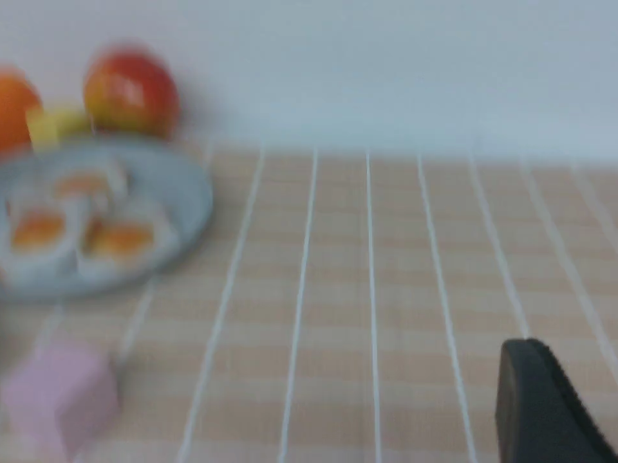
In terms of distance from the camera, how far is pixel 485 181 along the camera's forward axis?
52.6 centimetres

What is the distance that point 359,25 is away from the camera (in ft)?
1.693

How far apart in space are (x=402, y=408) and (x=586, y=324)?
5.76 inches

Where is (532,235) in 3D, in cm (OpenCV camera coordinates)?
(17.8, 0.3, 45.6)

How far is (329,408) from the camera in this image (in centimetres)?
31.6

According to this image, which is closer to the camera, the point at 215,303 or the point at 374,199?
the point at 215,303

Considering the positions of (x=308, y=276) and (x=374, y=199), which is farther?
(x=374, y=199)

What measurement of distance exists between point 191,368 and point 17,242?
172mm

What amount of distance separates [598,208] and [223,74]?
35.8cm

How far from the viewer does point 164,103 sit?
51.0cm

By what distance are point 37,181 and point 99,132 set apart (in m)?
0.066

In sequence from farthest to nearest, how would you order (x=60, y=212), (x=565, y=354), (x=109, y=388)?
(x=60, y=212)
(x=565, y=354)
(x=109, y=388)

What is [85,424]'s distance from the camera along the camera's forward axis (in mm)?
286

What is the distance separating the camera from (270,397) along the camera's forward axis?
1.057ft

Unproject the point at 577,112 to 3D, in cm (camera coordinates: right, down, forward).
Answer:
(25.5, -11.3, 54.2)

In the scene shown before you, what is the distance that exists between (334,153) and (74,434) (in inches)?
14.11

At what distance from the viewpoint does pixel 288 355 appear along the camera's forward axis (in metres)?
0.348

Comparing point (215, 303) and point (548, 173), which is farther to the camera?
point (548, 173)

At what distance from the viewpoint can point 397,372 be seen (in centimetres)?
33.7

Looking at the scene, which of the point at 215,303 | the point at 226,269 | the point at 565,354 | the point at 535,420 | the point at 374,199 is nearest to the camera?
the point at 535,420

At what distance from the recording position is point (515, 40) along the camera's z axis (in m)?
0.511

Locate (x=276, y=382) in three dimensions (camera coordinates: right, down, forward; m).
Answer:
(-0.018, 0.085, 0.331)

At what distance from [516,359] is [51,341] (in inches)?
12.74
